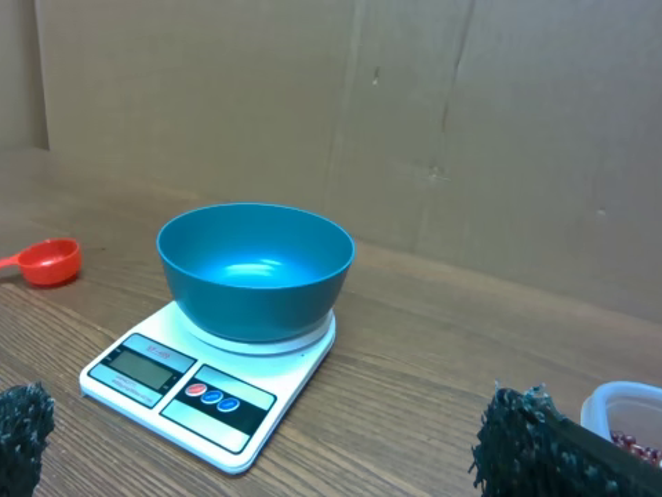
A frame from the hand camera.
To set a cup down as far from the white scale at 208,388 as possible, which side of the image should it go on, left or right? Right.
When the display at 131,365 is dragged toward the photo's centre, which side of it trails, left or right? Left.
After spinning the image half a turn, is the display on the right-hand side? Yes.
